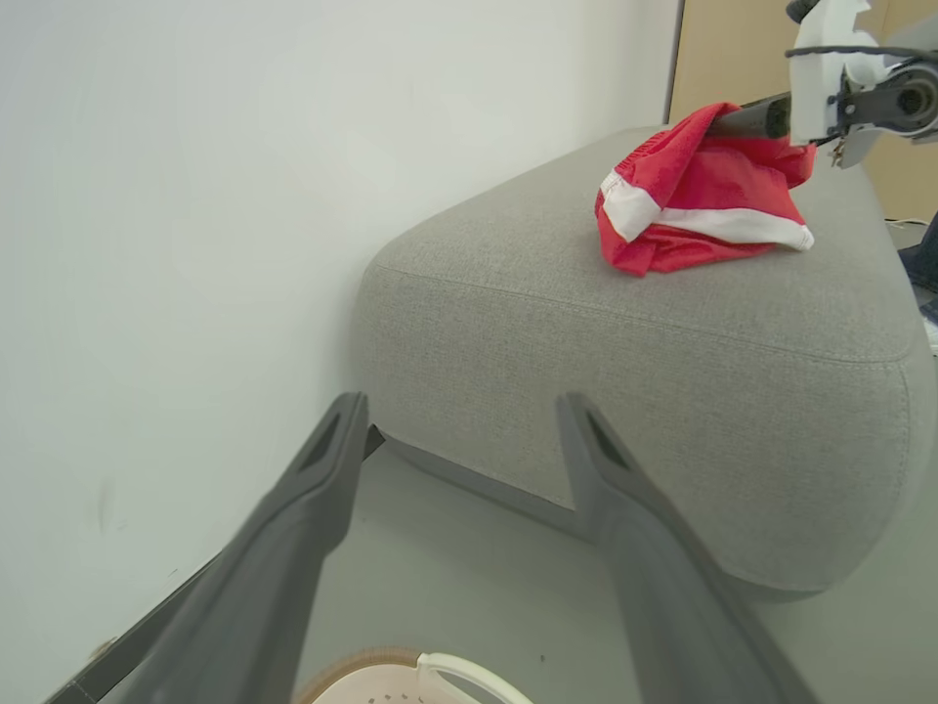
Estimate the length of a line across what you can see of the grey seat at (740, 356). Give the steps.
Physical size ≈ 50.2 cm
Edges: (396, 238), (935, 423)
Size in the image = √((935 − 396)² + (423 − 238)²) = 570 px
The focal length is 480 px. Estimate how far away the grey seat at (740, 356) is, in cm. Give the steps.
Depth = focal length × physical size / size in the image = 480 × 50.2 / 570 = 42.3 cm
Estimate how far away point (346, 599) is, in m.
0.521
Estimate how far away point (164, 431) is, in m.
0.441
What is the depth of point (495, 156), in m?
0.785
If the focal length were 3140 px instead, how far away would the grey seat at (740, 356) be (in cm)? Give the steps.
Depth = focal length × physical size / size in the image = 3140 × 50.2 / 570 = 276.5 cm
